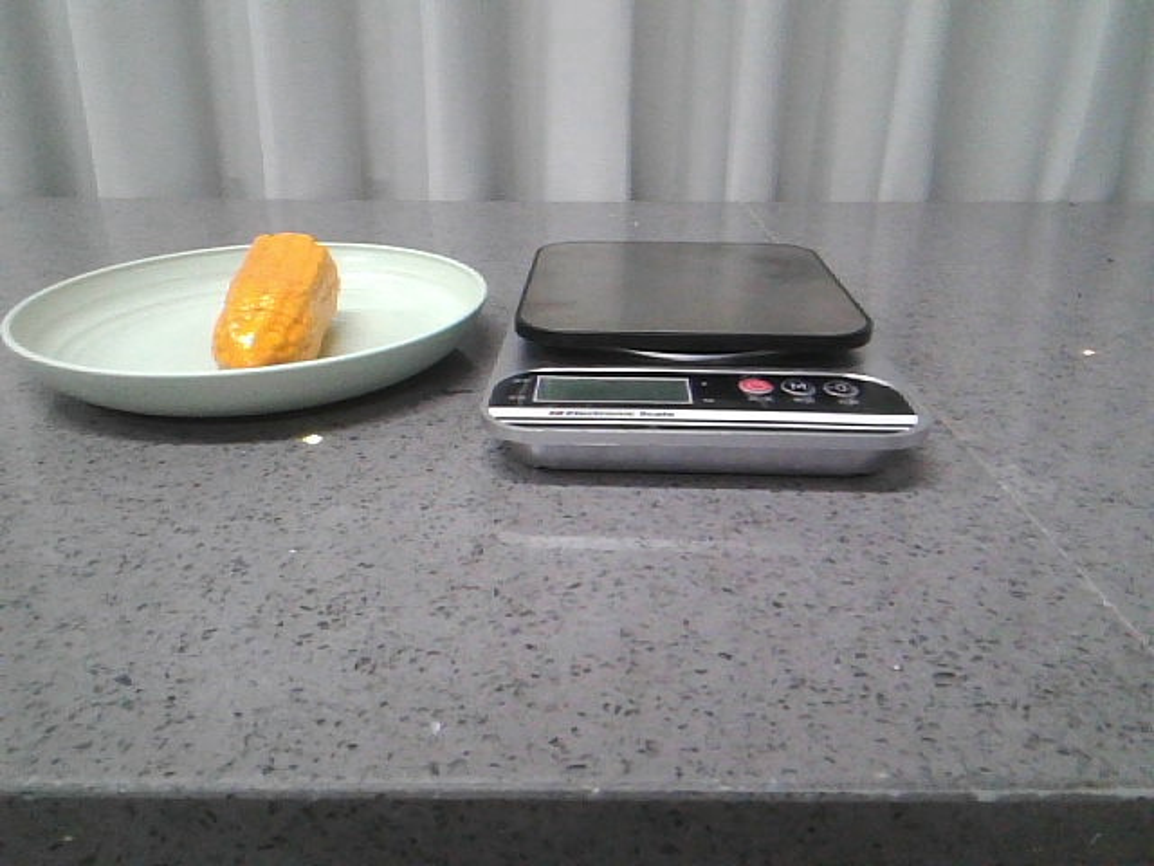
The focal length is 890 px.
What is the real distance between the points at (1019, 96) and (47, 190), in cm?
88.2
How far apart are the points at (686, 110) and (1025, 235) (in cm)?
32.1
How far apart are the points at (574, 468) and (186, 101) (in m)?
0.662
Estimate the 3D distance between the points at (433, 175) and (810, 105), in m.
0.340
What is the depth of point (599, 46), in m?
0.717
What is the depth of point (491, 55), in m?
0.770
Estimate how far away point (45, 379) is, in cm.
31.8
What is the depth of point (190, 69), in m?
0.773
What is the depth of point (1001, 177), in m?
0.813
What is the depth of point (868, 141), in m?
0.800
